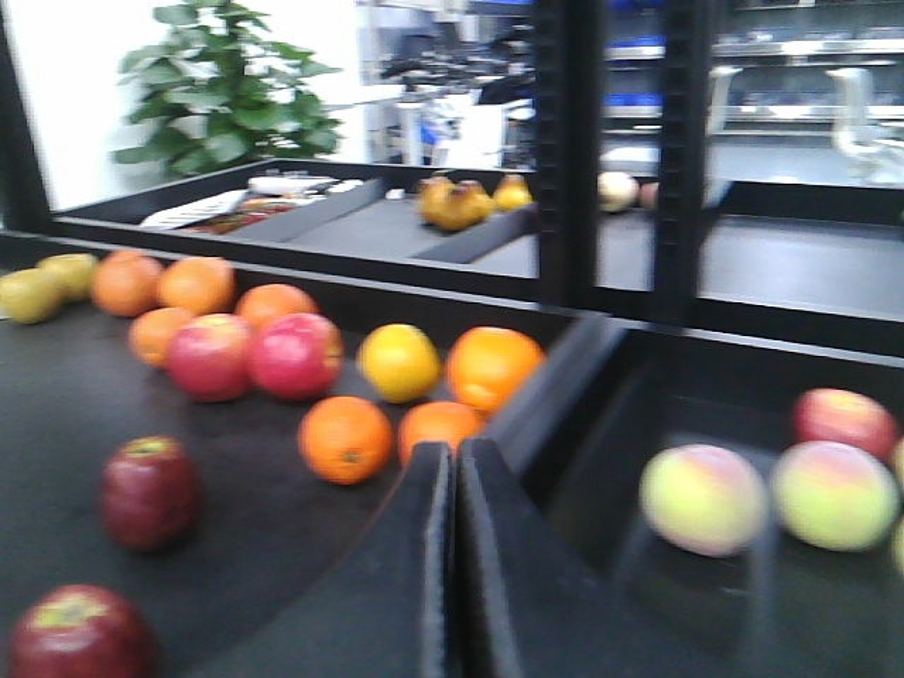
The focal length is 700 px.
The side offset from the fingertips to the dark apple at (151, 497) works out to 20.7 centimetres left.
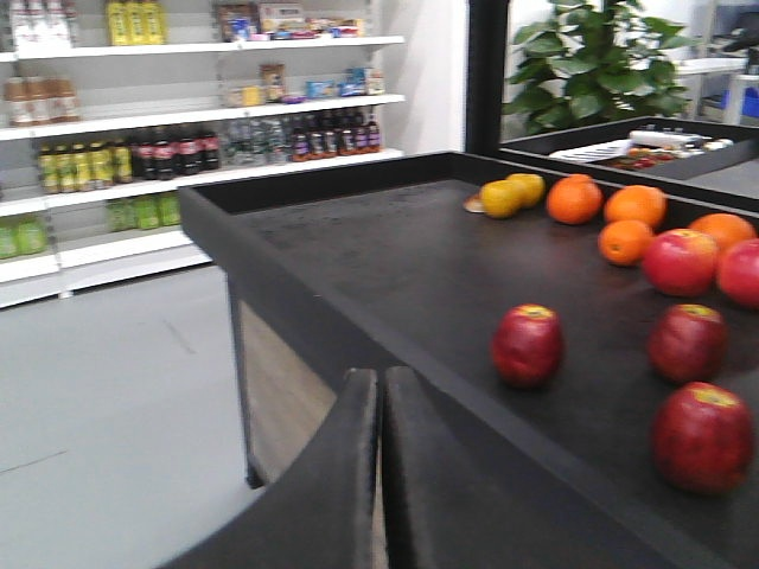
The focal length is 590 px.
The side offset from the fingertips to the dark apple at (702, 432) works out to 24.1 centimetres right.
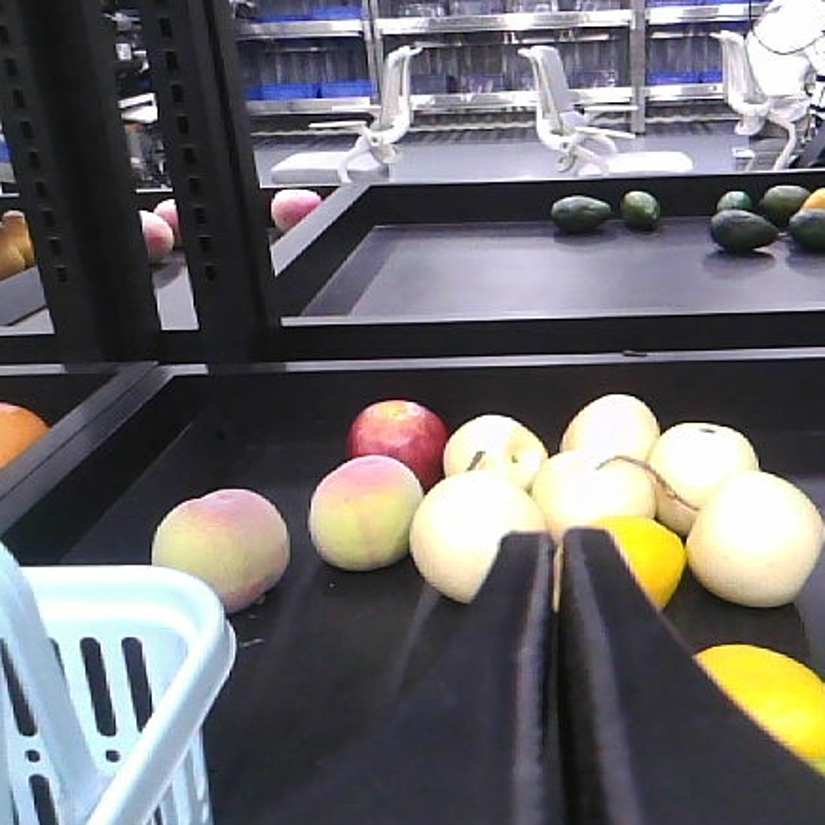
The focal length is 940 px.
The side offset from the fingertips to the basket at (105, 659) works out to 17.0 centimetres left.
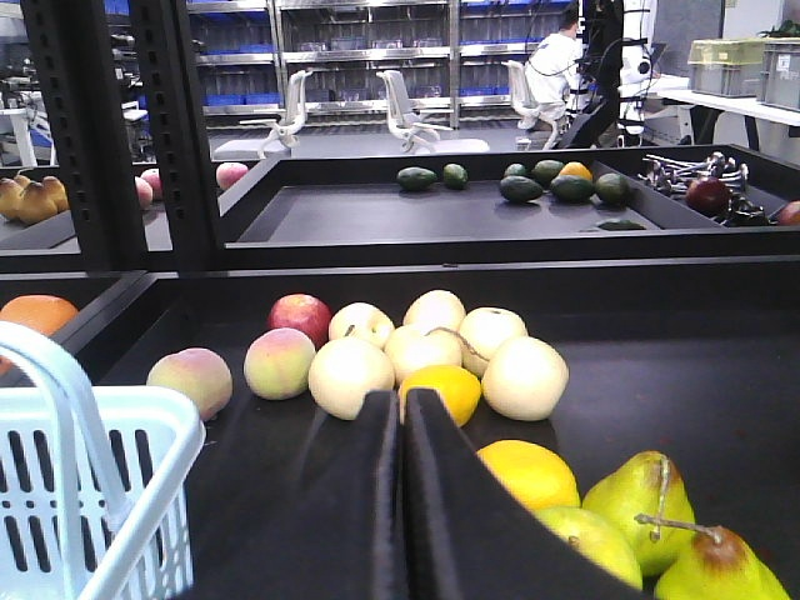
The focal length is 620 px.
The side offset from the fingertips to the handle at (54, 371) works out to 13.7 centimetres left.
